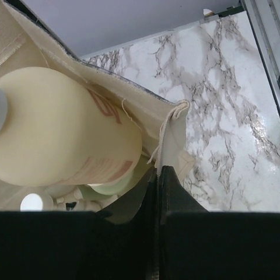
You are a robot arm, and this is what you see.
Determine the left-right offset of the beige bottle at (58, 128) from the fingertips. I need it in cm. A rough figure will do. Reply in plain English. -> Measured sideways from the fingers, the position of the beige bottle at (58, 128) is 6 centimetres to the left.
